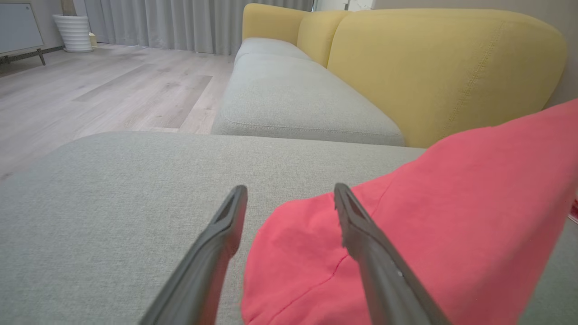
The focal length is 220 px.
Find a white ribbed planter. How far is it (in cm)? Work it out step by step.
Location: (71, 24)
Opposite edges: (60, 35), (88, 30)
Span in pixels = √((88 - 60)² + (35 - 30)²) = 28 px
Physical span ≈ 28.4 cm
Depth = focal length · physical span / span in pixels = 220 · 28.4 / 28 = 223.1 cm
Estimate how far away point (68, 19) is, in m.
2.164
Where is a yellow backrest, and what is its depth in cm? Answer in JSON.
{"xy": [454, 68], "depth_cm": 54.6}
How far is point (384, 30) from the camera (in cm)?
85.8
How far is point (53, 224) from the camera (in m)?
0.204
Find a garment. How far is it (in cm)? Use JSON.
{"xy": [468, 176], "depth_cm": 15.6}
